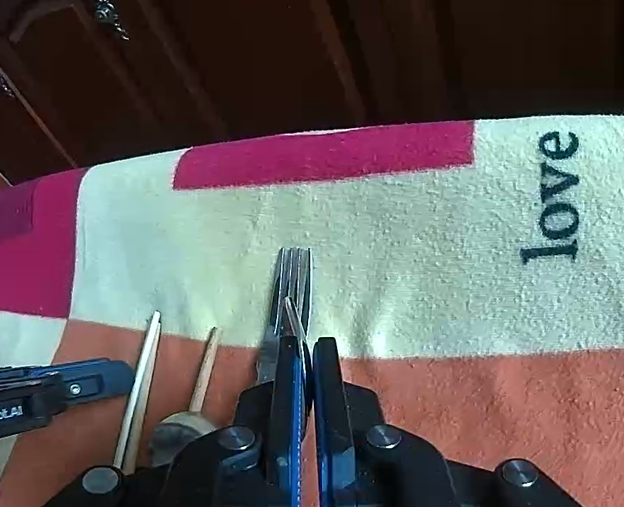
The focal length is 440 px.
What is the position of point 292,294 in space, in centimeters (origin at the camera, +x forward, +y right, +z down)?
(21.2, -0.9, 2.0)

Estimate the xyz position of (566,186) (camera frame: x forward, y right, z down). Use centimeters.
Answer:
(15.8, 10.6, -2.7)

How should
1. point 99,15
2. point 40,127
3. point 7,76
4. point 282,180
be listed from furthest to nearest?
1. point 40,127
2. point 7,76
3. point 99,15
4. point 282,180

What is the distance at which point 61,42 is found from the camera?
2.120 feet

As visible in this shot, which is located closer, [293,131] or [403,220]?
[403,220]

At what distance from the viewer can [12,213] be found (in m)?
0.325

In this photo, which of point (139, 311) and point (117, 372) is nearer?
point (117, 372)

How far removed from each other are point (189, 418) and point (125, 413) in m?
0.045

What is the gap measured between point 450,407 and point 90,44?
0.786 metres

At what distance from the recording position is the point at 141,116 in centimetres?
77.8

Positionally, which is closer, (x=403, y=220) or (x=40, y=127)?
(x=403, y=220)

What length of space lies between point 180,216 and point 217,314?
59 mm

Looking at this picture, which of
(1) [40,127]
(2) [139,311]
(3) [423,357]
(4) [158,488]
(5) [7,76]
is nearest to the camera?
(4) [158,488]

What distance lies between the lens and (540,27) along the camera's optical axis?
0.457m

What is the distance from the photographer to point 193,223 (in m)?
0.234

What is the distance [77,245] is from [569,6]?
1.962 ft

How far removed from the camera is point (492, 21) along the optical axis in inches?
18.69

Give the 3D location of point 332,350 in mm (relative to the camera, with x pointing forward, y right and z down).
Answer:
(115, 6, 26)

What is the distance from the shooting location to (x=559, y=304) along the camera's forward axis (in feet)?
0.523

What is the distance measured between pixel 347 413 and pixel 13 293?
351 millimetres

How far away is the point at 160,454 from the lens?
0.181 meters

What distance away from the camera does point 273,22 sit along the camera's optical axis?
0.559 metres

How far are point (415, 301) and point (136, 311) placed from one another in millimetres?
165
